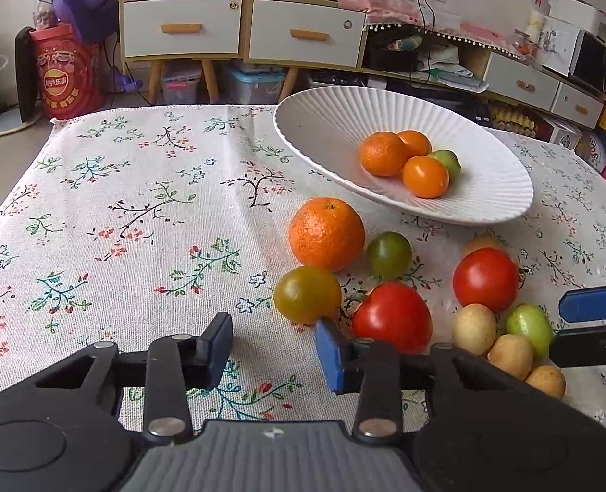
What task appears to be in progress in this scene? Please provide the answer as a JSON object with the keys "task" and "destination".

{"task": "sorting or gathering fruits and vegetables from the table", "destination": "white bowl"}

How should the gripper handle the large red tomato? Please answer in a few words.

Grasp it gently to avoid bruising.

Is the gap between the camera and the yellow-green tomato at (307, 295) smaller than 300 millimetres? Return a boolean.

True

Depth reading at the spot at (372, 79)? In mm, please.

It's 1132 millimetres away.

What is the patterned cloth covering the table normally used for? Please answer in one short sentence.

It is normally used to protect and decorate a table's surface.

